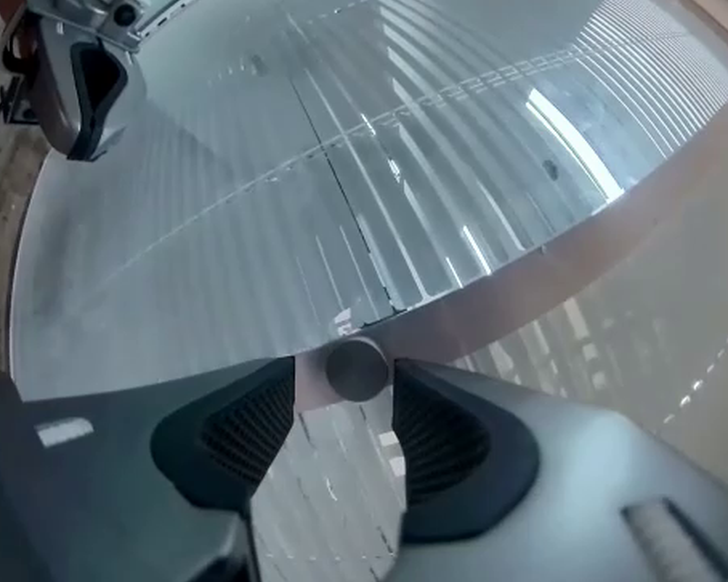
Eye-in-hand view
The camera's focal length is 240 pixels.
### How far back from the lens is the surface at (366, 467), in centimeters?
12.9

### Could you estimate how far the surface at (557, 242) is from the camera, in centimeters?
11.9

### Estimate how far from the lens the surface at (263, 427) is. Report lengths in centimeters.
8.2

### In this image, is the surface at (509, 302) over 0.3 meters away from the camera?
nope

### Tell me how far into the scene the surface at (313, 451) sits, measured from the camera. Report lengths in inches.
5.3

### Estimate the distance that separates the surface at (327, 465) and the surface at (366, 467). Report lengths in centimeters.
2.2

